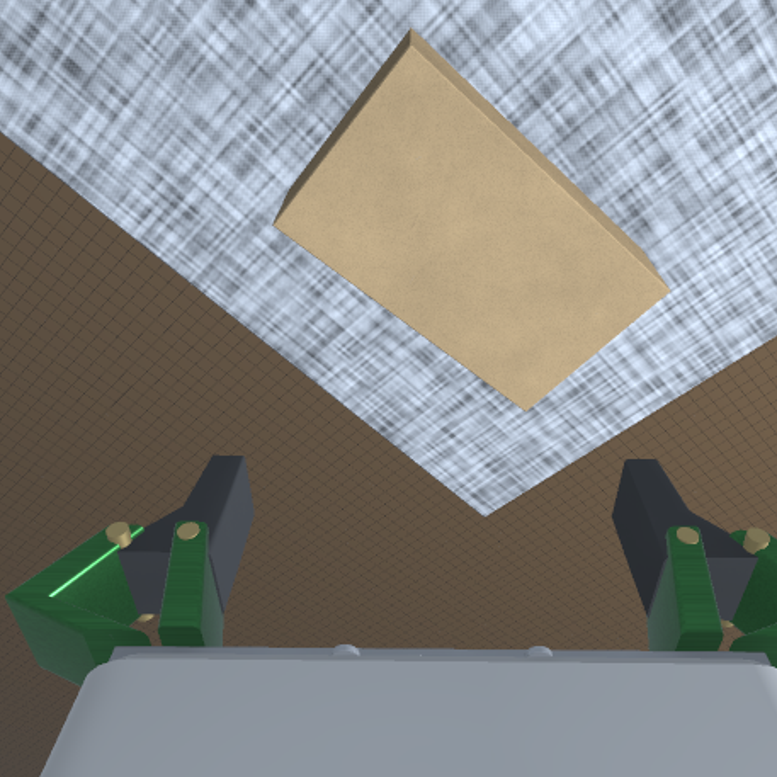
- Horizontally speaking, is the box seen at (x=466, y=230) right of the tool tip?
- Yes.
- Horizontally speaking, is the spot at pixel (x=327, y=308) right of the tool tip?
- No.
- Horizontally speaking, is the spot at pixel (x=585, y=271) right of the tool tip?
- Yes.
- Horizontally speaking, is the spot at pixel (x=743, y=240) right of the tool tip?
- Yes.
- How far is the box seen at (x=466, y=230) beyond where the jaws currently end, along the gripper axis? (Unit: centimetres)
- 23.1 centimetres.
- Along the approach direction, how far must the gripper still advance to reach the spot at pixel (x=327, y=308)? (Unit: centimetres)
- 29.8 centimetres.
